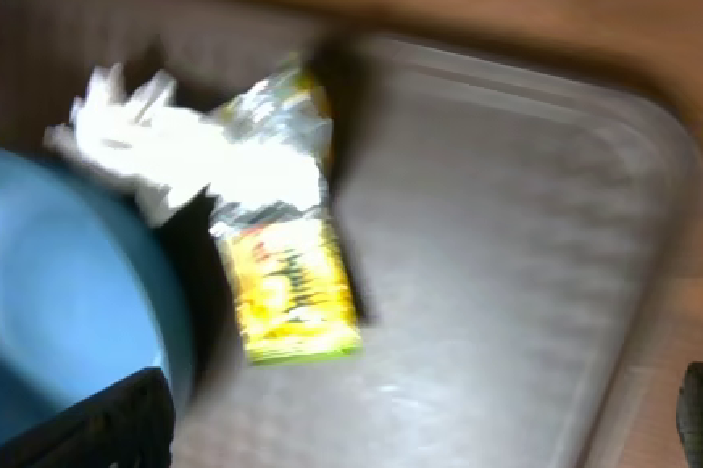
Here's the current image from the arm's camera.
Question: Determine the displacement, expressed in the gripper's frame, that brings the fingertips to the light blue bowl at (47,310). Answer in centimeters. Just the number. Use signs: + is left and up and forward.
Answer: [22.9, -11.5, 19.7]

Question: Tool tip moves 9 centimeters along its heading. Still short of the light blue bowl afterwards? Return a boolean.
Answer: True

